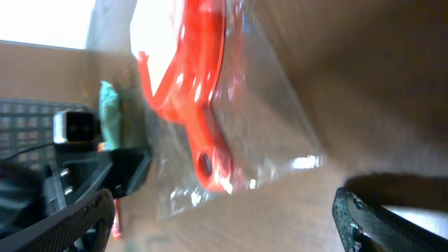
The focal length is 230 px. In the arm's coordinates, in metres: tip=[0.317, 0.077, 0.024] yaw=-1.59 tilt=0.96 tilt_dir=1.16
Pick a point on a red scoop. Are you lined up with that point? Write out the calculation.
Red scoop: pixel (180, 99)
Spot straight below the gripper: (284, 186)
Gap right in the image ≈ -0.093 m
Gap up in the image ≈ 0.046 m
Image right, in the arm's axes = (cos(yaw), sin(yaw)) = (cos(-1.59), sin(-1.59)) = (-0.019, -1.000)
Image up, in the arm's axes = (-sin(yaw), cos(yaw)) = (1.000, -0.019)
Move = gap right × image right + gap up × image up = -0.093 × (-0.019, -1.000) + 0.046 × (1.000, -0.019) = (0.048, 0.092) m
New position = tip + move = (0.317, 0.077) + (0.048, 0.092) = (0.365, 0.169) m
Length of the move = √(0.048² + 0.092²) = 0.104 m
Lined up (within 0.02 m)? 0.104 ≥ 0.02, so no
